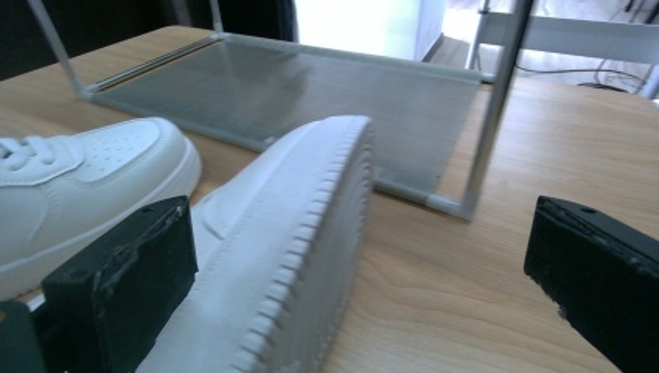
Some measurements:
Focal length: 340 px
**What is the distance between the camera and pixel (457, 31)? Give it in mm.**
about 2388 mm

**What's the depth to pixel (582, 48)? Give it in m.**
about 1.485 m

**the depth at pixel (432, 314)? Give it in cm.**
about 19.9 cm

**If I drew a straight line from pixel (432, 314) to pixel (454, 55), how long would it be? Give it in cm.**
about 230.2 cm

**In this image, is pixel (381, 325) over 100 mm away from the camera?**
yes

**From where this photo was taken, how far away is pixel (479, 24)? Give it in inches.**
about 61.3 in

